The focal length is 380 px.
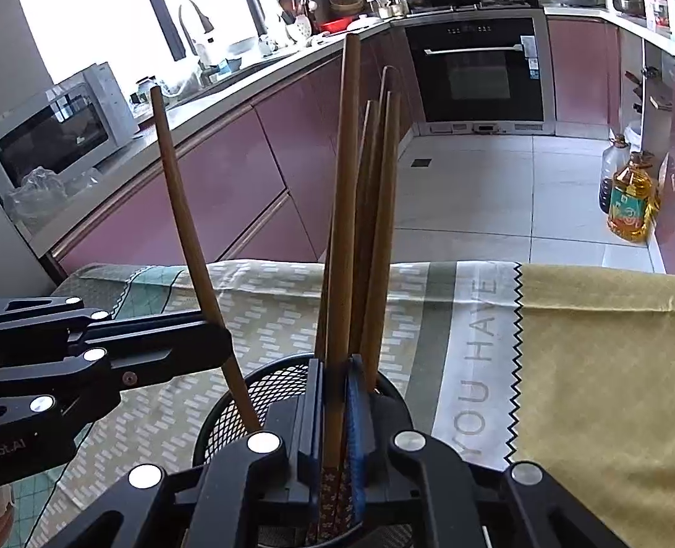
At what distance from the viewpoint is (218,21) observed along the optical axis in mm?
1694

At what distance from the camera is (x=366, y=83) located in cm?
173.5

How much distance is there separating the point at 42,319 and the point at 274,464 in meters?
0.115

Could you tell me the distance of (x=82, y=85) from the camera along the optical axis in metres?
0.689

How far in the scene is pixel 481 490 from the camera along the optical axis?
0.225 feet

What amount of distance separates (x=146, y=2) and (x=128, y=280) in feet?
5.342

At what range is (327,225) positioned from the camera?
4.887ft

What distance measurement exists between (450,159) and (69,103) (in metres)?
1.866

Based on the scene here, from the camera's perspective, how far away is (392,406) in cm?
9.8

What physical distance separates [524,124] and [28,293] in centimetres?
240.7

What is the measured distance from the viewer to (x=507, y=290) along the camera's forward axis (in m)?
0.266

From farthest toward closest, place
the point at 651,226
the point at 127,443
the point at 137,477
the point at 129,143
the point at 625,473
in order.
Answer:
the point at 651,226 → the point at 129,143 → the point at 127,443 → the point at 625,473 → the point at 137,477

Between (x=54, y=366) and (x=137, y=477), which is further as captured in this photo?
(x=54, y=366)

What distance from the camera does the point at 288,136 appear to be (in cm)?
122.5

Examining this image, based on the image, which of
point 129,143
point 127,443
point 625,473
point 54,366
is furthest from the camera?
point 129,143

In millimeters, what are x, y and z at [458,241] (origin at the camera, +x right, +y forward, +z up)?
(493, 1484, 130)

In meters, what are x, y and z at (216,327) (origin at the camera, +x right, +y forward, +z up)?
(-0.042, 0.126, -0.018)

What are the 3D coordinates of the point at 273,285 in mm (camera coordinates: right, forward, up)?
(-59, 346, -10)

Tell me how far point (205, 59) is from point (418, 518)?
177.0 cm

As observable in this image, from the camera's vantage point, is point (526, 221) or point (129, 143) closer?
point (129, 143)

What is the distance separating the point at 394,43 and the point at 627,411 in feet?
7.572

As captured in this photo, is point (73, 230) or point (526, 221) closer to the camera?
point (73, 230)

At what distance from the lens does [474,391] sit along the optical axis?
224mm
